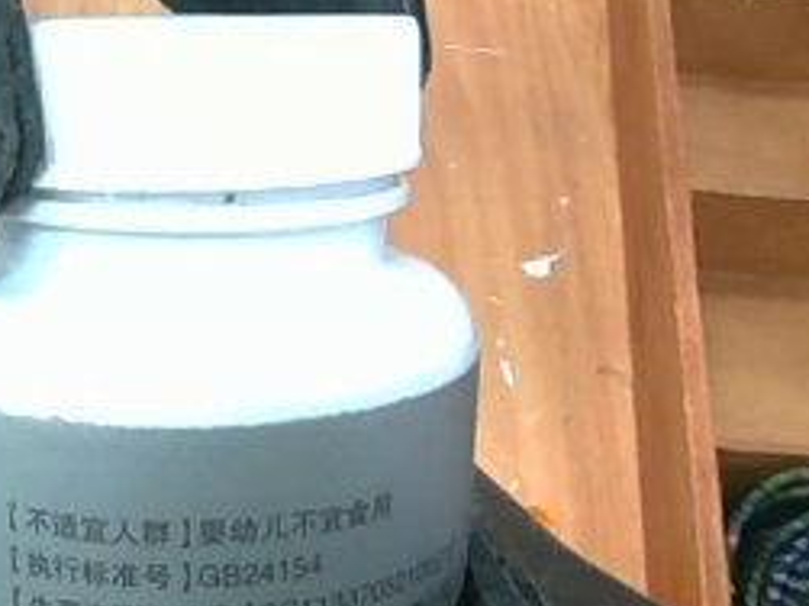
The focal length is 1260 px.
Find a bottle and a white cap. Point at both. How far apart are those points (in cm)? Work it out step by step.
Bottle: at (188, 401), depth ≈ 8.7 cm
White cap: at (159, 104), depth ≈ 8.9 cm
Gap across the image ≈ 2.1 cm
Depth gap = 8.9 − 8.7 = 0.2 cm
Distance = √(gap across the image² + depth gap²) = √(2.1² + 0.2²) = 2.1 cm
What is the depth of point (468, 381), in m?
0.10
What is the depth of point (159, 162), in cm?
8.9
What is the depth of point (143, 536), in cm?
8.9
